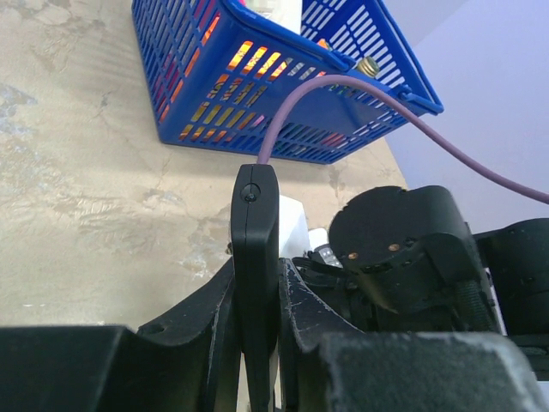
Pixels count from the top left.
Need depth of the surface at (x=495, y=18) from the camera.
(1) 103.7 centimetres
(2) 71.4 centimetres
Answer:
2
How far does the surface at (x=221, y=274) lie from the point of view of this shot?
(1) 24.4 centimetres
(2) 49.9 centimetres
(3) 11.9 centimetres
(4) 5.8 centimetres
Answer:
3
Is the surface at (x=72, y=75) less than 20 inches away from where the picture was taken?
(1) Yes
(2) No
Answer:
1
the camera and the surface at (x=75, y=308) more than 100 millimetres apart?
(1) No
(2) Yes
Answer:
2
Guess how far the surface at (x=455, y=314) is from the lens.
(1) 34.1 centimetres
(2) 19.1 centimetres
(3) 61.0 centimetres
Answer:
2
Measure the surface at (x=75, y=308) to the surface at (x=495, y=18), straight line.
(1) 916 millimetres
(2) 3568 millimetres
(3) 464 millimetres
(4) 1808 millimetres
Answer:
1
